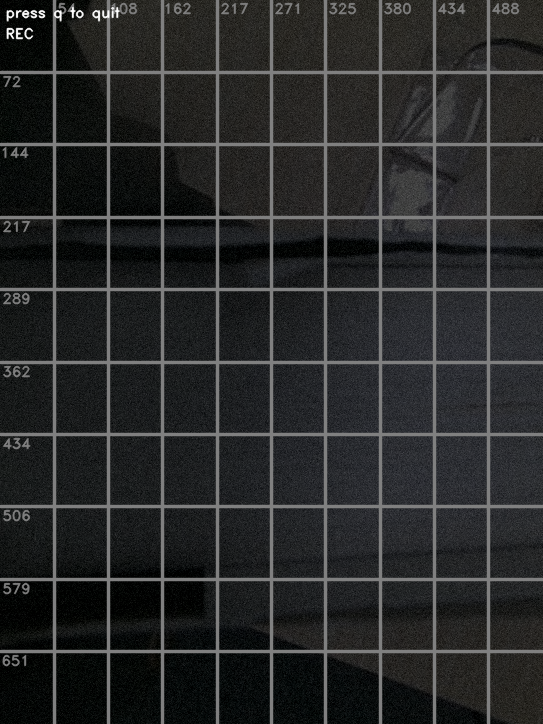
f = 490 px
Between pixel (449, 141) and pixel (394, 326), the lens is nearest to pixel (394, 326).
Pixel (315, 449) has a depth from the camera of 69 mm.
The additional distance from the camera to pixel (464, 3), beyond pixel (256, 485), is 220 mm.
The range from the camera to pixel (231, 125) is 288 mm.
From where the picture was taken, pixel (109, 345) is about 67 mm away.
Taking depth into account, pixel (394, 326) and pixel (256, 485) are 29 mm apart.
